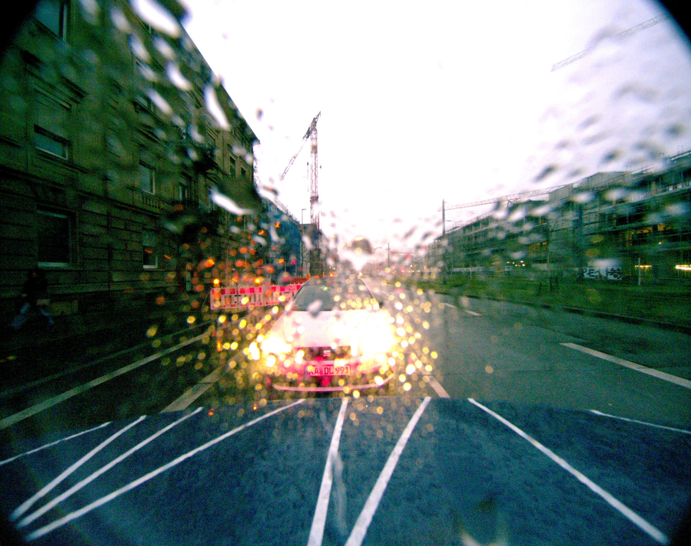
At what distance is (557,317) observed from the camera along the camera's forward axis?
25.0 ft

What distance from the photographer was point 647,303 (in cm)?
1120

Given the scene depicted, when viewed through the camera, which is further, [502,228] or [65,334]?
[502,228]

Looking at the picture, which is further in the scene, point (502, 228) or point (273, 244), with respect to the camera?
point (502, 228)

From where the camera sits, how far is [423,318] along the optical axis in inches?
327

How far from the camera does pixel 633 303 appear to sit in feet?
36.9

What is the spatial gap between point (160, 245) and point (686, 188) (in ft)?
199

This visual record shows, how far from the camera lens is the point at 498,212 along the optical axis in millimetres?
74925

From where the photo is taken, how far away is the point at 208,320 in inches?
359

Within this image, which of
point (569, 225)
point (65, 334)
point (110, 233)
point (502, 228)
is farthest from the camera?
point (502, 228)

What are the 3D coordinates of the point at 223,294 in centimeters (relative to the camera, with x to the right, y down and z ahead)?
(-524, 80, 1035)

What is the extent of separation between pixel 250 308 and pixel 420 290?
1190 cm

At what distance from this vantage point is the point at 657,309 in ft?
30.5

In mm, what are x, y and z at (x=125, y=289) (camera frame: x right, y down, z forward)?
(-9271, 596, 10144)

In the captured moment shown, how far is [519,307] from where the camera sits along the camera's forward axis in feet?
31.6

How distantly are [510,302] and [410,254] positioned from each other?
32.7 m

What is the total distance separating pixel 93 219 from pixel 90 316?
3547 millimetres

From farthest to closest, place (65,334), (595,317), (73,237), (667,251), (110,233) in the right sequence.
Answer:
(667,251), (110,233), (73,237), (595,317), (65,334)

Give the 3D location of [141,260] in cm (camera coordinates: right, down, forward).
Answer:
(-938, -70, 1110)

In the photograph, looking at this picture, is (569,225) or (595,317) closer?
(595,317)

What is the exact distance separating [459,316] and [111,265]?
1336 cm

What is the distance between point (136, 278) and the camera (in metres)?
10.7

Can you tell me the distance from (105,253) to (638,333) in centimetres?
1692
